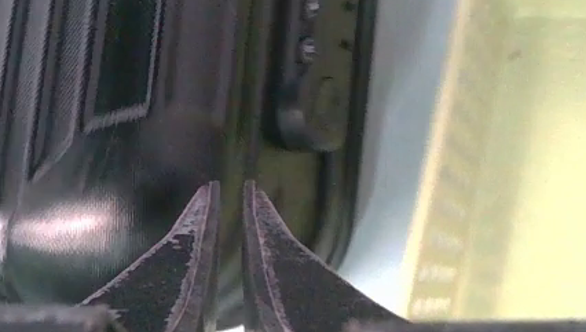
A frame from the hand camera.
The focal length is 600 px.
1. how far is point column 501, row 236 from point column 564, row 121 in real life
(Unit: centimeters) Use a full sentence.
Taking depth into account, point column 564, row 121 and point column 501, row 236 are 6.7 centimeters apart.
2. How far from the camera would you say point column 167, row 266 is (centimeters)? Use a full sentence.
The range from the camera to point column 167, row 266 is 9.1 centimeters.
3. Taking depth into account, what's the distance between point column 167, row 266 and point column 399, row 327 (centimeters)? Use a full sentence.
The Euclidean distance from point column 167, row 266 to point column 399, row 327 measures 6.3 centimeters.
4. Depth estimate for point column 399, row 327, please. (Unit: centimeters) Use a full sentence.
Looking through the camera, point column 399, row 327 is about 3.5 centimeters away.
5. Looking at this photo, what's the depth of point column 152, row 91 (centimeters)? Use a full sentence.
The range from the camera to point column 152, row 91 is 17.3 centimeters.
6. Point column 501, row 236 is how far from the camera (centimeters)? Use a full sentence.
The z-distance from the camera to point column 501, row 236 is 31.9 centimeters.
